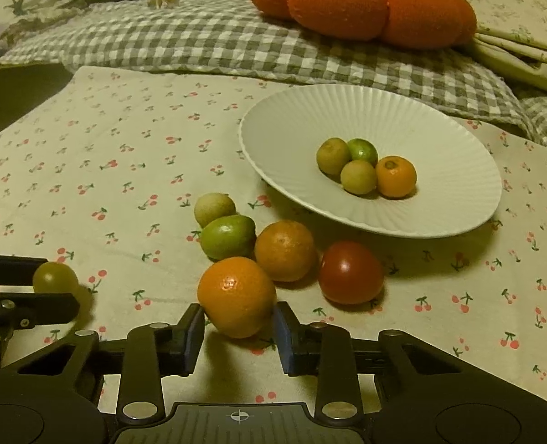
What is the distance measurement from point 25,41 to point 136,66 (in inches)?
19.52

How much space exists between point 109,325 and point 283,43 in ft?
1.28

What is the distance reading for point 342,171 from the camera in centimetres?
24.6

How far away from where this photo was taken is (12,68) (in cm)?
52.9

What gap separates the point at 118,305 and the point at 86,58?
481mm

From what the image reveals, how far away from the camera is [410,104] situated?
30.9 centimetres

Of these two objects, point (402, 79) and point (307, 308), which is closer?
point (307, 308)

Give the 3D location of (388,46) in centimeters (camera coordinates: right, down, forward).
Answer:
(16.1, -23.8, 40.2)

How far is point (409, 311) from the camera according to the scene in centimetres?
18.5

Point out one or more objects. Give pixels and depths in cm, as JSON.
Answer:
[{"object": "white ribbed plate", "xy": [446, 133], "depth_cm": 28.0}, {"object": "red tomato", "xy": [351, 272], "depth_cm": 17.9}, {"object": "tablecloth", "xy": [113, 170], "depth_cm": 27.9}, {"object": "large orange", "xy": [237, 296], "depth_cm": 15.4}, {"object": "pale round fruit", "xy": [214, 209], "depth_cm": 21.8}]

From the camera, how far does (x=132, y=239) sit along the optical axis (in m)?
0.22

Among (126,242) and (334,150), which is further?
(334,150)

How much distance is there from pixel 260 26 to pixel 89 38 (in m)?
0.30

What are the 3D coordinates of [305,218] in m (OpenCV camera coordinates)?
(0.022, -0.002, 0.241)

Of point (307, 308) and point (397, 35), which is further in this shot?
point (397, 35)

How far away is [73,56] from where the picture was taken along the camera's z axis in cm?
46.4

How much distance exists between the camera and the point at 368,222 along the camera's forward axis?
0.19 metres

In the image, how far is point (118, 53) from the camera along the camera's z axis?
0.44 m
